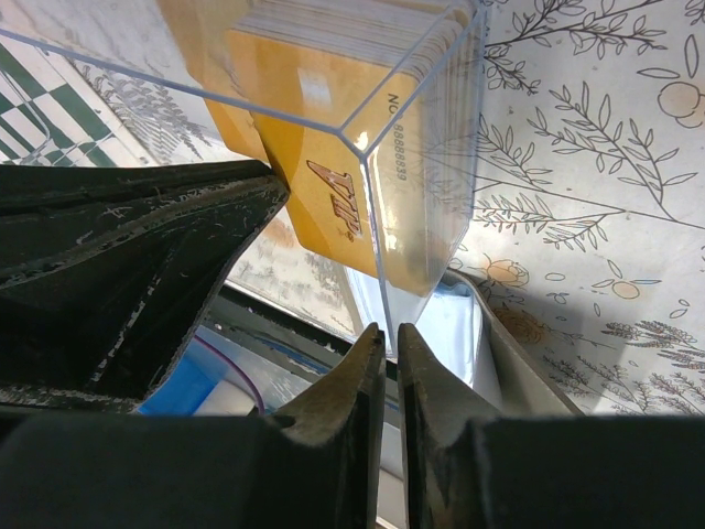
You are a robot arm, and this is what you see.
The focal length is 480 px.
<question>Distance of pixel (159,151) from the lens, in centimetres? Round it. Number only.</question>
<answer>29</answer>
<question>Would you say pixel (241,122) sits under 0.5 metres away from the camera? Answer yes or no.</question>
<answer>Yes</answer>
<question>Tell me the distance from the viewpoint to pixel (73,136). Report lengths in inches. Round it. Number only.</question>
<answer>13</answer>
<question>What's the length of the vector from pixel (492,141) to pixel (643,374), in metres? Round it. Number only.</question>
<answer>0.13</answer>
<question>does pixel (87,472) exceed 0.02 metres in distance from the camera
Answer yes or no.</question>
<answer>Yes</answer>
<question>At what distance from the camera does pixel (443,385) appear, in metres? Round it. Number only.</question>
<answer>0.09</answer>
